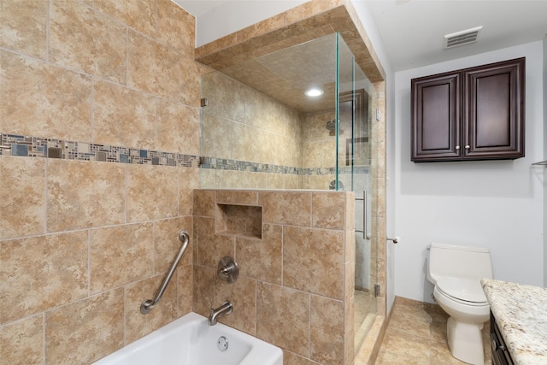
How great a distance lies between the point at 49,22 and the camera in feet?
3.76

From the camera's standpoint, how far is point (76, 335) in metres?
1.23

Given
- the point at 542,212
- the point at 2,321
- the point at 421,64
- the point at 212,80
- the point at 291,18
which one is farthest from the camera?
the point at 421,64

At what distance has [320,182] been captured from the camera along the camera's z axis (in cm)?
146

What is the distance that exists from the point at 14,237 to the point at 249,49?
1.55 metres

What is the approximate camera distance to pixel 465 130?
2.26 m

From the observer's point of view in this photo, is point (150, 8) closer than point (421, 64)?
Yes

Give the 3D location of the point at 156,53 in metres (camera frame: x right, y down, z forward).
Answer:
(-0.69, -0.77, 1.58)

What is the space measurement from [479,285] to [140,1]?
3.12m

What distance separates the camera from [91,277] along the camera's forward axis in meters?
1.28

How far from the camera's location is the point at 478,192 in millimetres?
2445

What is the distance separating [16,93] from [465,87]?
2.94 metres

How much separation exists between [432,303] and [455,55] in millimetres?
2390

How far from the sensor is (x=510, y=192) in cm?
232

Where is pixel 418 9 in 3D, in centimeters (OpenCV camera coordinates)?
(99, -118, 182)

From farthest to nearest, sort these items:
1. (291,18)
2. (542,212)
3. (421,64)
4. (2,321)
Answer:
(421,64), (542,212), (291,18), (2,321)

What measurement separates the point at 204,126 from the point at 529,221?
2791 mm

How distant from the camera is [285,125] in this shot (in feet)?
6.08

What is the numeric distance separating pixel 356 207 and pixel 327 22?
41.5 inches

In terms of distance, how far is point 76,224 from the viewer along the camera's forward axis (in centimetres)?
123

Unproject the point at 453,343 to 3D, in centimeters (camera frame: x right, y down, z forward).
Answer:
(135, 121, 200)

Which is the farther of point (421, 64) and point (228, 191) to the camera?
point (421, 64)

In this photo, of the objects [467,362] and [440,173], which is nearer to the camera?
[467,362]
